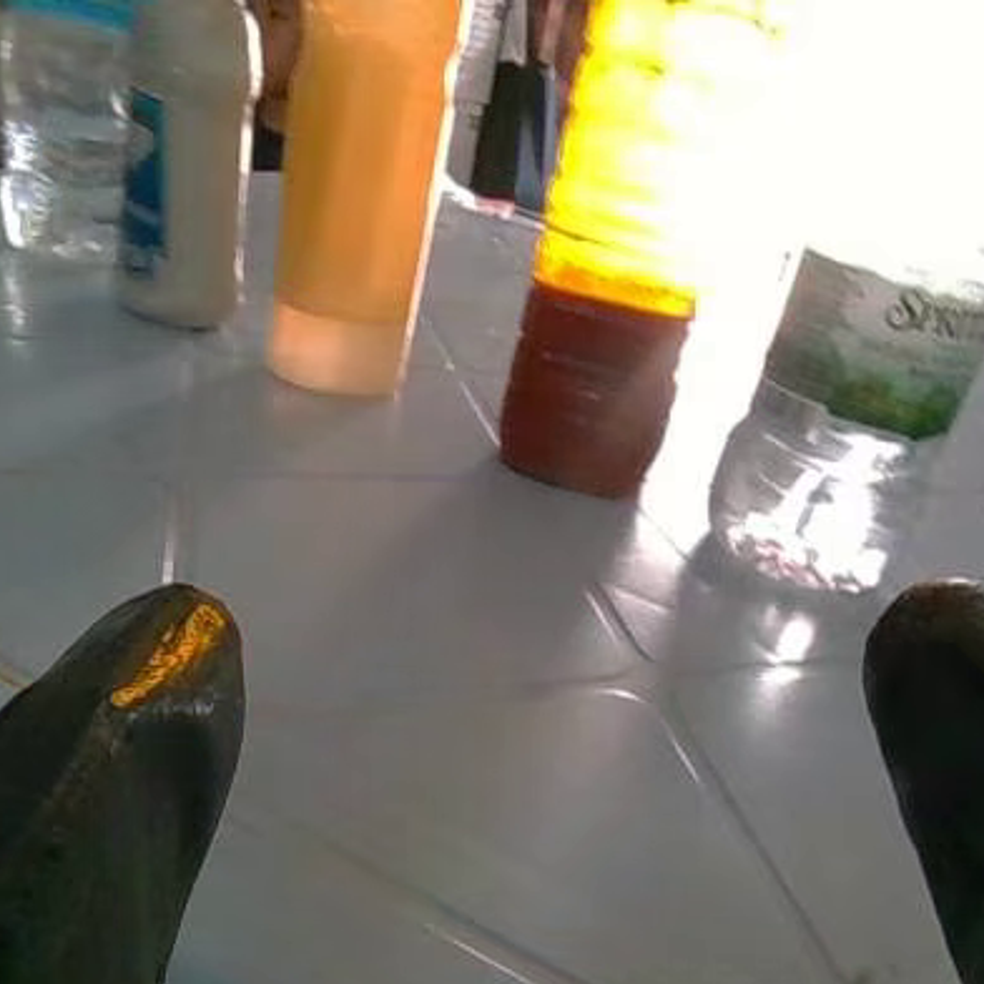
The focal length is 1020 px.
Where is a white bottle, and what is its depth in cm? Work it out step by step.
Pixel: (199, 56)
Endpoints: (126, 158), (246, 166)
Size in pixels = √((246 − 126)² + (166 − 158)²) = 120 px
Actual size ≈ 4.6 cm
Distance from the camera = focal length × actual size ÷ size in pixels = 1020 × 4.6 ÷ 120 = 39.1 cm
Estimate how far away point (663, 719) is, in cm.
24.1
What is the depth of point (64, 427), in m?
0.318
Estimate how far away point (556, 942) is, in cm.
17.3
